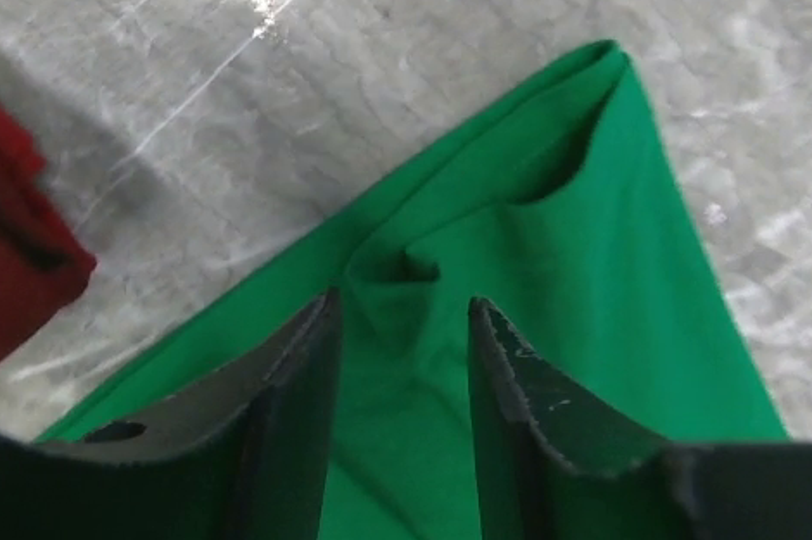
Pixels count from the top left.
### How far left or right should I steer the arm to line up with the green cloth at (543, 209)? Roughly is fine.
4 cm to the right

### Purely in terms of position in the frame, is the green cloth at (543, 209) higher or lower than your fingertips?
higher

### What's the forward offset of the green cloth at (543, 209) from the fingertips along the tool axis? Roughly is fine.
about 5 cm

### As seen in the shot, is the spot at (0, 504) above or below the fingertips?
below

